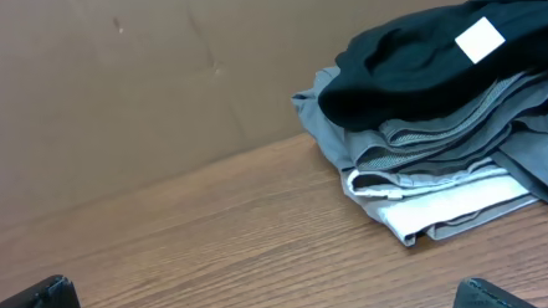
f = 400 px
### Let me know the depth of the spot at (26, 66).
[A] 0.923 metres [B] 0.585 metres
B

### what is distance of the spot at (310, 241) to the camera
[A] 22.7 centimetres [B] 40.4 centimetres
B

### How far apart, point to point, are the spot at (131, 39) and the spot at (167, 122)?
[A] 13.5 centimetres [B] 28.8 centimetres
A

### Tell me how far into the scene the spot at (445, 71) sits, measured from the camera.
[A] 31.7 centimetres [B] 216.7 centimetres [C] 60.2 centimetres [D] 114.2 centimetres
A

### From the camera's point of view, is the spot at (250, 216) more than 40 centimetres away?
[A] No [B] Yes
B

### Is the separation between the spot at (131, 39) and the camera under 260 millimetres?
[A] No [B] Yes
A

